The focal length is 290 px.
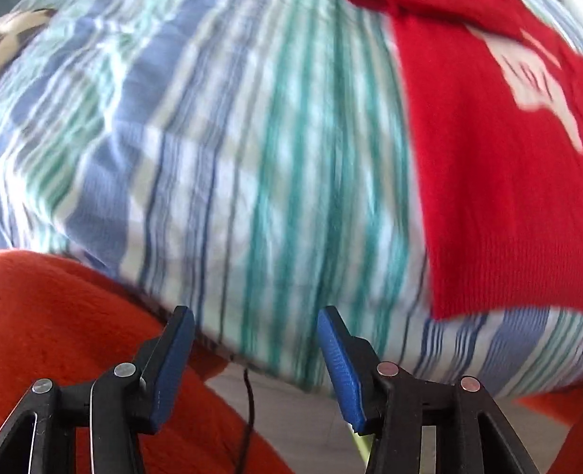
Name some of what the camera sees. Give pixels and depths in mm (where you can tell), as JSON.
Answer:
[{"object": "orange fleece blanket", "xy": [58, 350]}, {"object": "striped bedsheet", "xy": [210, 150], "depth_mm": 169}, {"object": "small red sweater", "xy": [508, 188]}, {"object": "thin black cable", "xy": [251, 407]}]

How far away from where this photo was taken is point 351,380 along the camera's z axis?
0.247ft

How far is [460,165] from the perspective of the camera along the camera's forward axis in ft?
0.541

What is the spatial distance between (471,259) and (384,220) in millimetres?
63

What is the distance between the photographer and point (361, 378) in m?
0.075

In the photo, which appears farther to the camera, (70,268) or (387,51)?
(387,51)

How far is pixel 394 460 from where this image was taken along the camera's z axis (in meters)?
0.046

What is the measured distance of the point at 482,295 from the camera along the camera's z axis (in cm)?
15.1

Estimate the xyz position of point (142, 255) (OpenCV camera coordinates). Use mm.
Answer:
(-91, 11, 164)

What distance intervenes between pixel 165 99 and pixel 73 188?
0.094 meters

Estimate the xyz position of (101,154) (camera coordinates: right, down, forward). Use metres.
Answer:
(-0.134, -0.060, 0.171)

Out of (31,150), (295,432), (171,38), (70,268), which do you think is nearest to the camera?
(70,268)

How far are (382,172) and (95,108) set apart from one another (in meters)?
0.226

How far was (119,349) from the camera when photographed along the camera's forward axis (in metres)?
0.122

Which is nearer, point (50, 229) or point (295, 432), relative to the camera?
point (50, 229)

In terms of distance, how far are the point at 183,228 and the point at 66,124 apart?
16.0cm

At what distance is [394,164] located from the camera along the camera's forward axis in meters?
0.166

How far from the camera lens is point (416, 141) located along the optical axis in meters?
0.171
